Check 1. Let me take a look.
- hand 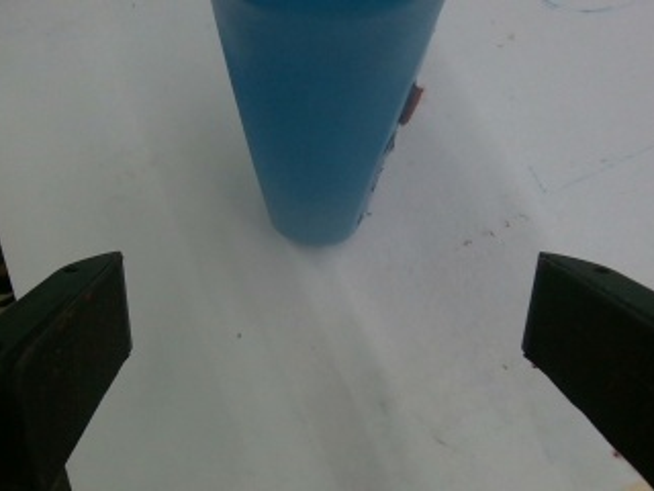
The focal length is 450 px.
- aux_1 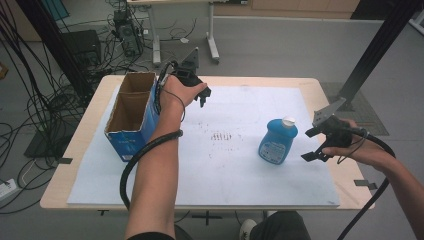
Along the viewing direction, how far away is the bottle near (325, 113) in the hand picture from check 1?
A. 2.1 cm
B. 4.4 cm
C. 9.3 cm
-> C
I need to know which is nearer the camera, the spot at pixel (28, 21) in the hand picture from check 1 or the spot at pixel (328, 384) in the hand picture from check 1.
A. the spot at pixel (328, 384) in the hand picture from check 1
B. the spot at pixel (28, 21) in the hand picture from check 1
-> A
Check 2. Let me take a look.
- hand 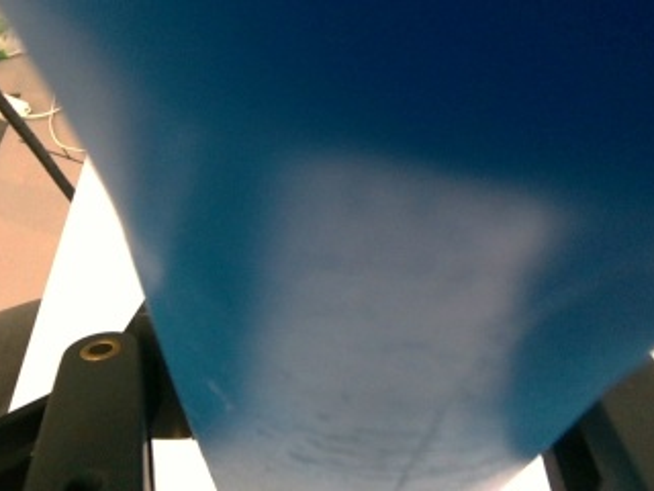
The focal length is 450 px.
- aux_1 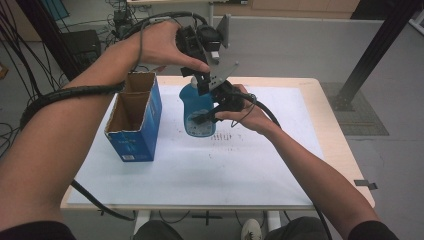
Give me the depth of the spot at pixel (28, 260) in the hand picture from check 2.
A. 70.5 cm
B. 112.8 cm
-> B
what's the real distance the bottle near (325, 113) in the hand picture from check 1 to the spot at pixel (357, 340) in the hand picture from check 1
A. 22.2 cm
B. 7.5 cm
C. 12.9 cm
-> C
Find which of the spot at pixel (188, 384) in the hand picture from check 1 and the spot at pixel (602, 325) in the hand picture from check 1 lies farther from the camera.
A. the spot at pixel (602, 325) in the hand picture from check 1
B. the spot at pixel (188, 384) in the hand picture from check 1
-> B
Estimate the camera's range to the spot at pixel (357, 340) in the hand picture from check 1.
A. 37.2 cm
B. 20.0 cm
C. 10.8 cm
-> B
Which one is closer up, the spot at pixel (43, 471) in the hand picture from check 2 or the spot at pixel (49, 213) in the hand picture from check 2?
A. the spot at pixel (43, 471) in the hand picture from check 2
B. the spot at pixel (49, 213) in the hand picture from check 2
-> A
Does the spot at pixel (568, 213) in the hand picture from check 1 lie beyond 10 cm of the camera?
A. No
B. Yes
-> B
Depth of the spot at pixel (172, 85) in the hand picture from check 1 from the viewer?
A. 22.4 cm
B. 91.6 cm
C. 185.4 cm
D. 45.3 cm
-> A
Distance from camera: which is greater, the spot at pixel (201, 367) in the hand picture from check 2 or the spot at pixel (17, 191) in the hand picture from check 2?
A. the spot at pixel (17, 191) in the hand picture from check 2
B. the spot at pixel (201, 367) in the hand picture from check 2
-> A
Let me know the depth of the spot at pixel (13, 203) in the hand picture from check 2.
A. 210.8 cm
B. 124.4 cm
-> B
